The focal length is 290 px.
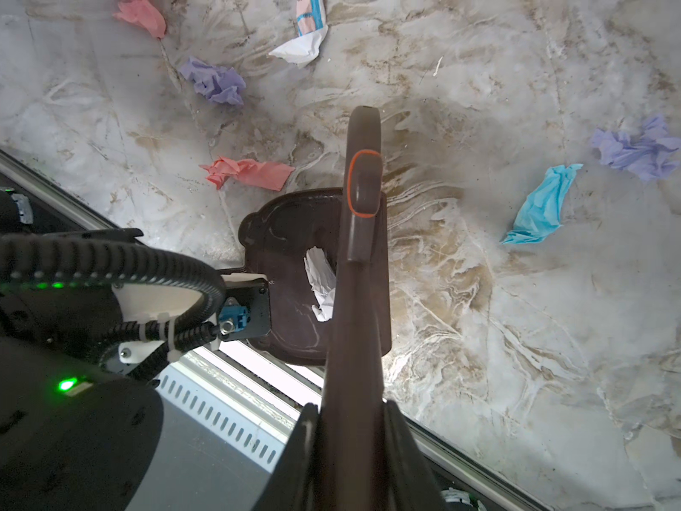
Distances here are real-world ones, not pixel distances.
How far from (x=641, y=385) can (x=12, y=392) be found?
0.440 metres

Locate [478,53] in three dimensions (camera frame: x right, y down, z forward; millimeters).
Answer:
(135, -185, 275)

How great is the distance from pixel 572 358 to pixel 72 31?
2.116 ft

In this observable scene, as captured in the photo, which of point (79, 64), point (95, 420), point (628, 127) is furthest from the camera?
point (79, 64)

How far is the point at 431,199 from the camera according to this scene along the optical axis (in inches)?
11.50

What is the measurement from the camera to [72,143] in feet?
1.161

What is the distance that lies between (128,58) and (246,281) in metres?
0.328

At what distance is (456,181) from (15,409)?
1.021ft

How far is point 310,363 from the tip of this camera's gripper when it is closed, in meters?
0.210

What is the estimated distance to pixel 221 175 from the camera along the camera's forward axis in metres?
0.319

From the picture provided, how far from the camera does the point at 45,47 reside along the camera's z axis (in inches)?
13.79

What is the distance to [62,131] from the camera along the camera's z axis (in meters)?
0.355

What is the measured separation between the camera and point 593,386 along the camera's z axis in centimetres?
27.9

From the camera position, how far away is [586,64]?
0.261 m

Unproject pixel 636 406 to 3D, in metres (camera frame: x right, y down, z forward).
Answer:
(0.292, 0.139, 0.274)

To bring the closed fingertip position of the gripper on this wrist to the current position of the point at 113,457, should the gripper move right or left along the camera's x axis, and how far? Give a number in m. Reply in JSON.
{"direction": "left", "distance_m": 0.081}

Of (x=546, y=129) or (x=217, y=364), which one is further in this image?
(x=217, y=364)

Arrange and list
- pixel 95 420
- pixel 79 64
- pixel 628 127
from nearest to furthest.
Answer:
pixel 95 420 < pixel 628 127 < pixel 79 64

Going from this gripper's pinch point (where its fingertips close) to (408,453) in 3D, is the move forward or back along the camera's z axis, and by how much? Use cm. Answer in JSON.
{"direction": "back", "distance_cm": 2.5}

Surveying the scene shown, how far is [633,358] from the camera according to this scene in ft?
0.892

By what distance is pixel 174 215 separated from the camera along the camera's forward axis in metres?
0.340

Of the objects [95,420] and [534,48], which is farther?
[534,48]

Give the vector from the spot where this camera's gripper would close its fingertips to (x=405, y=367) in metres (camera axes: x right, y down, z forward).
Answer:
(0.068, 0.063, 0.213)

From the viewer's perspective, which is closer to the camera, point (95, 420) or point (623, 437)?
point (95, 420)

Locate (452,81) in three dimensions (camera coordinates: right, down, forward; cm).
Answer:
(11.2, -16.2, 28.1)

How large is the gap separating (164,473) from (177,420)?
0.068 m

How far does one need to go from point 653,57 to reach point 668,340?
24.8cm
